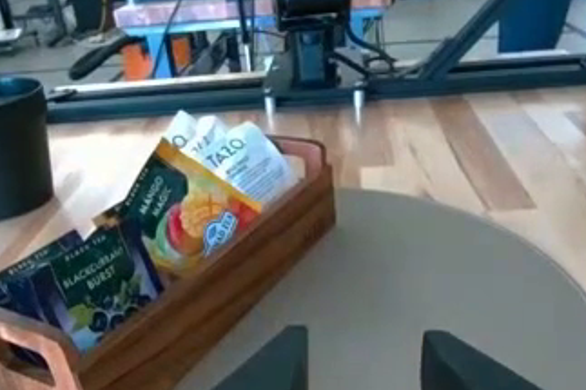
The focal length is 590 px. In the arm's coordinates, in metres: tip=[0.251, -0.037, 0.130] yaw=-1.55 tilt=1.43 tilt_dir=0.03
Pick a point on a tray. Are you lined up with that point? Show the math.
Tray: at (98, 389)
Where the gripper would land if it went straight down: below the picture
Error right in the picture: about -0.121 m
Error up in the picture: about 0.122 m
Picture right, in the arm's axes = (cos(yaw), sin(yaw)) = (cos(-1.55), sin(-1.55)) = (0.021, -1.000)
Picture up, in the arm's axes = (-sin(yaw), cos(yaw)) = (1.000, 0.021)
Move = error right * picture right + error up * picture up = -0.121 * (0.021, -1.000) + 0.122 * (1.000, 0.021) = (0.119, 0.124) m
Goal = tip + move = (0.251, -0.037) + (0.119, 0.124) = (0.370, 0.087) m
Length of the move = sqrt(0.119^2 + 0.124^2) = 0.172 m
Lined up (within 0.02 m)? 0.172 >= 0.02, so no
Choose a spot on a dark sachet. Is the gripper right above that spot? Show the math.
Dark sachet: at (95, 282)
Where the gripper would land if it went straight down: below the picture
Error right in the picture: about -0.133 m
Error up in the picture: about 0.172 m
Picture right, in the arm's axes = (cos(yaw), sin(yaw)) = (cos(-1.55), sin(-1.55)) = (0.021, -1.000)
Picture up, in the arm's axes = (-sin(yaw), cos(yaw)) = (1.000, 0.021)
Move = error right * picture right + error up * picture up = -0.133 * (0.021, -1.000) + 0.172 * (1.000, 0.021) = (0.169, 0.137) m
Goal = tip + move = (0.251, -0.037) + (0.169, 0.137) = (0.420, 0.100) m
Length of the move = sqrt(0.169^2 + 0.137^2) = 0.218 m
Lined up (within 0.02 m)? 0.218 >= 0.02, so no
